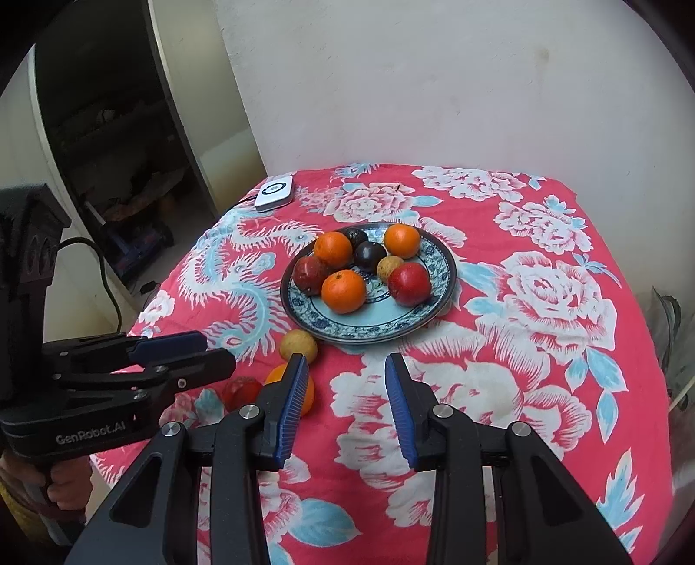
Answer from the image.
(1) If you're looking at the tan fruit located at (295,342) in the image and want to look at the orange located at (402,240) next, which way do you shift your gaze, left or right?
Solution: right
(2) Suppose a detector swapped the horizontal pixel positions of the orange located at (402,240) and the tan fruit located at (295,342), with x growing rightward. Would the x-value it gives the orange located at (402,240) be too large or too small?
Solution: too small
